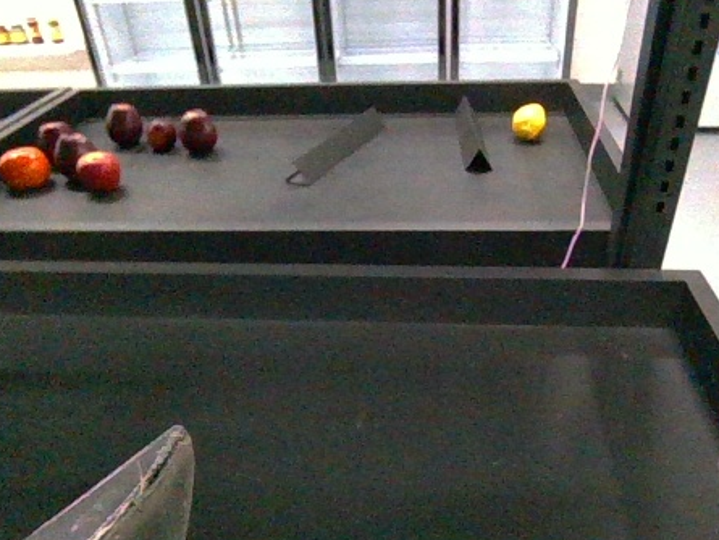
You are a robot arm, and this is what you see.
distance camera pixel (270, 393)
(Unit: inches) 28 inches.
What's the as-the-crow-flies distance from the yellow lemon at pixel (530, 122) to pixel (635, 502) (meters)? 0.91 meters.
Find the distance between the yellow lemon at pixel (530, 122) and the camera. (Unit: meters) 1.29 meters.
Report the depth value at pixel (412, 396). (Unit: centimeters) 68 centimeters.
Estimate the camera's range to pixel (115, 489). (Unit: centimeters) 8 centimeters.
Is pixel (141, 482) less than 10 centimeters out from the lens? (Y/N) Y.
